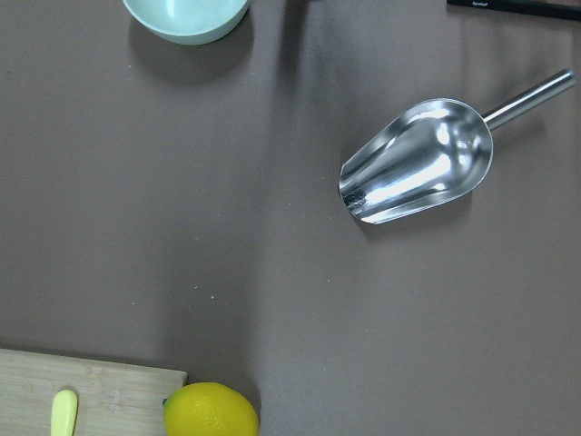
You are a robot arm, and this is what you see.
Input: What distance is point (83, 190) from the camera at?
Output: roughly 43.3 centimetres
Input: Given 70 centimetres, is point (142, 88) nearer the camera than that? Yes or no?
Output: yes
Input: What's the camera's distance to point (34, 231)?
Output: roughly 42.9 centimetres
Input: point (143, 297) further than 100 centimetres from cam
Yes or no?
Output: no
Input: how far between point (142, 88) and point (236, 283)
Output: roughly 22.9 centimetres
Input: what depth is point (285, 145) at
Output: roughly 43.7 centimetres
